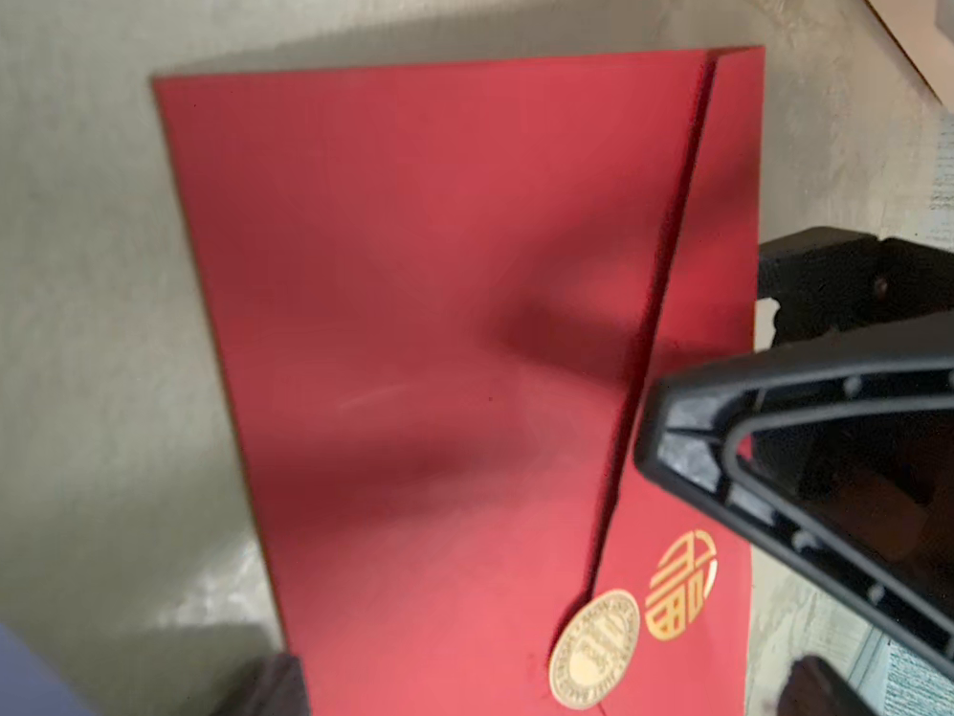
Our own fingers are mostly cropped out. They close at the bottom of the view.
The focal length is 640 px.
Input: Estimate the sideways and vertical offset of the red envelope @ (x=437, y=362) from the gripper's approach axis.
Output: 1.9 cm left and 3.4 cm up
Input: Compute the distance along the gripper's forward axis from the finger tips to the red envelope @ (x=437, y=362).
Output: 3.1 cm
